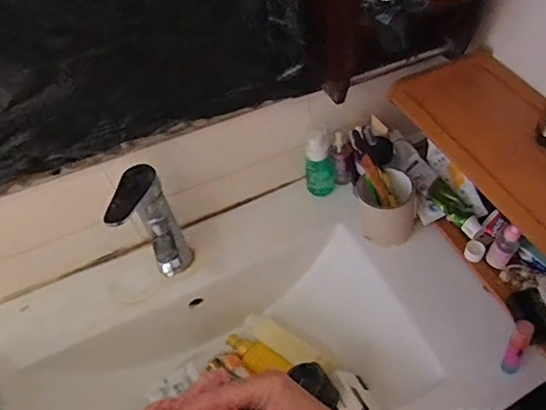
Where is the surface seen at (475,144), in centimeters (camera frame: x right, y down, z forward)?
(26.2, -7.8, 60.0)

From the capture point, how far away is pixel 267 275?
2.636 feet

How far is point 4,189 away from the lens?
656mm

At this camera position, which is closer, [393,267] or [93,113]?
[93,113]

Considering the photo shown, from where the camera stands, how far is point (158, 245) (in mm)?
654

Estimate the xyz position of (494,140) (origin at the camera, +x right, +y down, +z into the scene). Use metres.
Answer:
(0.289, -0.082, 0.598)

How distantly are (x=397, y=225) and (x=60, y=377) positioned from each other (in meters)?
0.50

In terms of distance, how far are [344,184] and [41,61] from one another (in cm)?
45.6

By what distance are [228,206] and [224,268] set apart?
0.11 m

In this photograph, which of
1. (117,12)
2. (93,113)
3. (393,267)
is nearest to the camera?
(117,12)

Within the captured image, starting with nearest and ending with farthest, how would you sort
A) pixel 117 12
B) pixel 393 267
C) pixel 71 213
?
pixel 117 12 < pixel 393 267 < pixel 71 213

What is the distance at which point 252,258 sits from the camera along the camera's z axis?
2.592 feet

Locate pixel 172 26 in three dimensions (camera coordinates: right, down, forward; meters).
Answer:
(-0.112, -0.205, 0.577)

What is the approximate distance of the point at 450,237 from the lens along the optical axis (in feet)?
2.29

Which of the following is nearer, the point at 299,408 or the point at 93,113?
the point at 299,408

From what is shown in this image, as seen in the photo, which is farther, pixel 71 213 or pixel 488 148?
pixel 71 213

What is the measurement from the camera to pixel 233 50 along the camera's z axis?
620mm

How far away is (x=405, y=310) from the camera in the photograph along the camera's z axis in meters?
0.67

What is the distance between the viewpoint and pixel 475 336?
61.9 cm

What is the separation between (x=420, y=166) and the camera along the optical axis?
0.74 m

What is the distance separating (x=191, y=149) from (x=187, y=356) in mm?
305

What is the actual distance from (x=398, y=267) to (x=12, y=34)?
543mm

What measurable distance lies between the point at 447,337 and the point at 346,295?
172 millimetres
